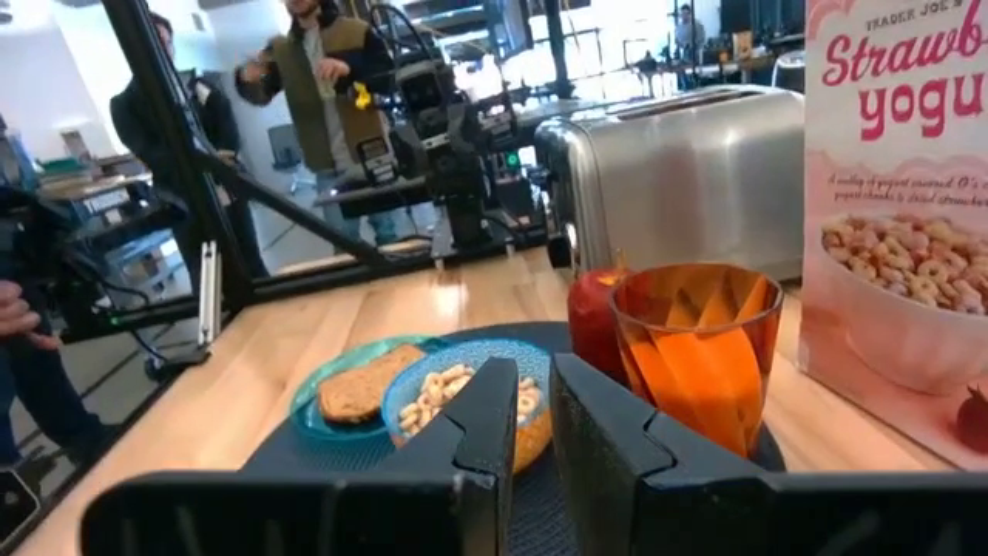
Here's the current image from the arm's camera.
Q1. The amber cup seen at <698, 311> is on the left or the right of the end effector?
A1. right

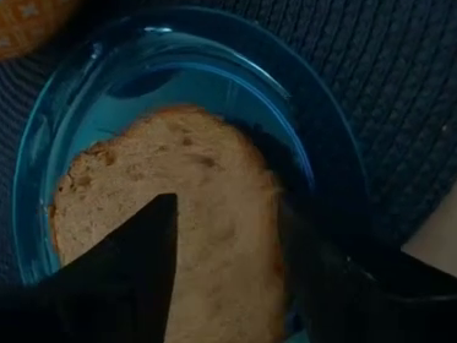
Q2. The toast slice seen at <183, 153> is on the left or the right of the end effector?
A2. left

